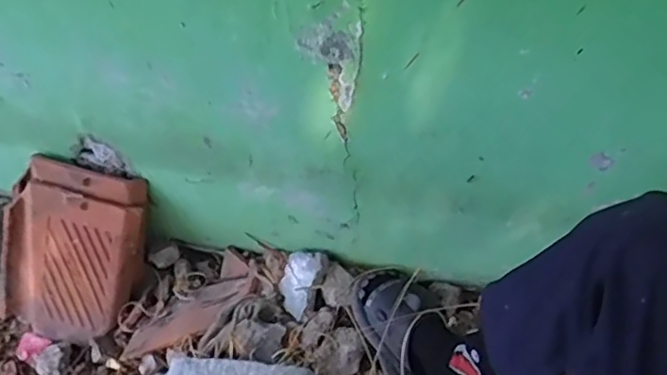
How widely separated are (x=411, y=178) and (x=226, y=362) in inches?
16.16

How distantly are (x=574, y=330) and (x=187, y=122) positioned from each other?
55.6cm

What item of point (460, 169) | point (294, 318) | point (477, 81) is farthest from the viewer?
point (294, 318)

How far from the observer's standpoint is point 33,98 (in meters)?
0.903

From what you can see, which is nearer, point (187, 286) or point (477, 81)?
point (477, 81)

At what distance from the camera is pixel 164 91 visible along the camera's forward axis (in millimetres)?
805

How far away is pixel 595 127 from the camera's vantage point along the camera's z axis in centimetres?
67.5

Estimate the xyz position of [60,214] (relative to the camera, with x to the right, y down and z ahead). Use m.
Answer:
(-0.431, 0.044, 1.013)

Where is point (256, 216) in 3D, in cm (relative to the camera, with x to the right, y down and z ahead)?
(-12.5, 4.8, 102.0)

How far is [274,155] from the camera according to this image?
34.18 inches

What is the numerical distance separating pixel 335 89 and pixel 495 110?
186 mm

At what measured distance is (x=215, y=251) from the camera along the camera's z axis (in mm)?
1144

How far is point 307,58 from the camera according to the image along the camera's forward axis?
2.272 ft

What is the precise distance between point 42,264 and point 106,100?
14.33 inches

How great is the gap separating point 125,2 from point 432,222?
488 mm

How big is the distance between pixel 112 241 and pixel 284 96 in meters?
0.446

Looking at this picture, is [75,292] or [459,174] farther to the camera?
[75,292]

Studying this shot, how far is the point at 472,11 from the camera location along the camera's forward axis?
0.589m

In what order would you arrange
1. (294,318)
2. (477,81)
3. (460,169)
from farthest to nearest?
1. (294,318)
2. (460,169)
3. (477,81)

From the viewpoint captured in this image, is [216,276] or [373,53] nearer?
[373,53]

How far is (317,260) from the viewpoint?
102.4 cm

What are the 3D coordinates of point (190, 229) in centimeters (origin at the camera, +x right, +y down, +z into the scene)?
(-25.4, 7.5, 112.1)

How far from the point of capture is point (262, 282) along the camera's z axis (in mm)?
1071
